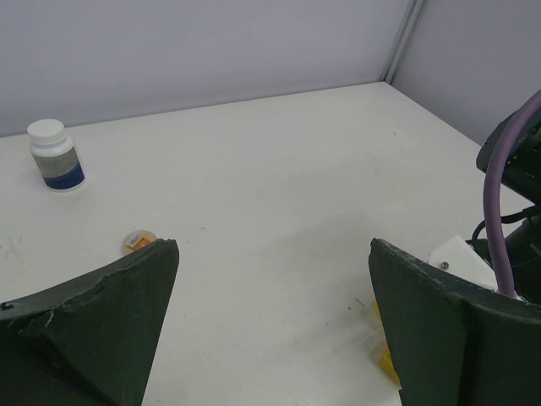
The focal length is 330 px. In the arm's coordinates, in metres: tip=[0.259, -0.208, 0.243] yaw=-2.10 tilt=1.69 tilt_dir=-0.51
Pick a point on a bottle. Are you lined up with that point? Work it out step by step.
Bottle: at (53, 151)
Going straight down, the gripper lands at: (234, 402)
Gap right in the image ≈ -0.251 m
Gap up in the image ≈ 0.243 m
Image right, in the arm's axes = (cos(yaw), sin(yaw)) = (cos(-2.10), sin(-2.10)) = (-0.505, -0.863)
Image up, in the arm's axes = (-sin(yaw), cos(yaw)) = (0.863, -0.505)
Move = gap right × image right + gap up × image up = -0.251 × (-0.505, -0.863) + 0.243 × (0.863, -0.505) = (0.336, 0.094) m
New position = tip + move = (0.259, -0.208) + (0.336, 0.094) = (0.595, -0.114) m
Distance to move = √(0.336² + 0.094²) = 0.349 m
Lined up (within 0.02 m)? 0.349 ≥ 0.02, so no
